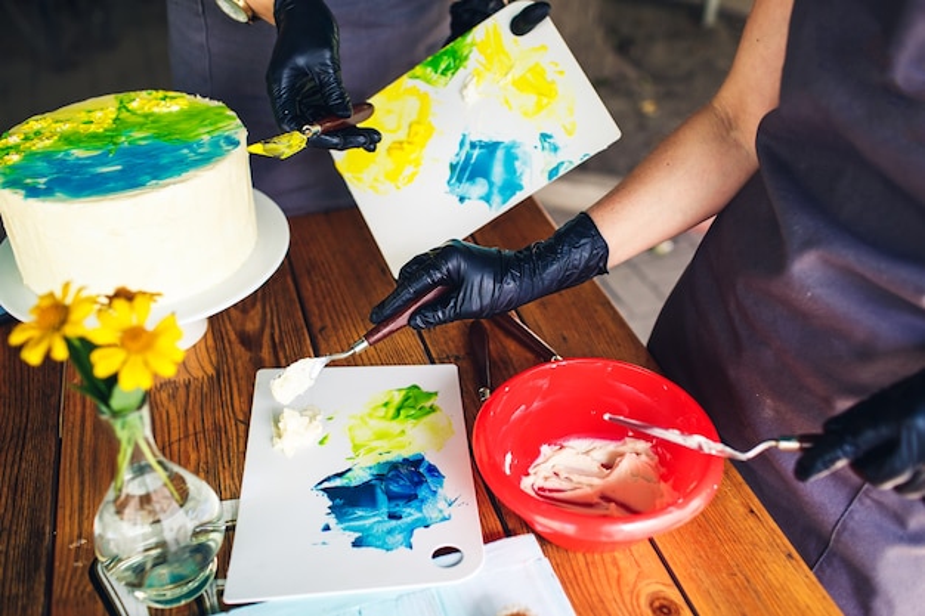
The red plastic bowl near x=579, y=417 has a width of 212 millimeters.
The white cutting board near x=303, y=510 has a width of 201 millimeters.
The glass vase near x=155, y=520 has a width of 96 millimeters.
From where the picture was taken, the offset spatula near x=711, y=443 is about 985 millimeters away.
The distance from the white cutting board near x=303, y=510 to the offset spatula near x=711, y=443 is 328 millimeters.
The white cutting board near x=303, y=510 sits 1031 millimeters from the camera.
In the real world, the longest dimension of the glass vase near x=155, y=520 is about 146 millimeters.
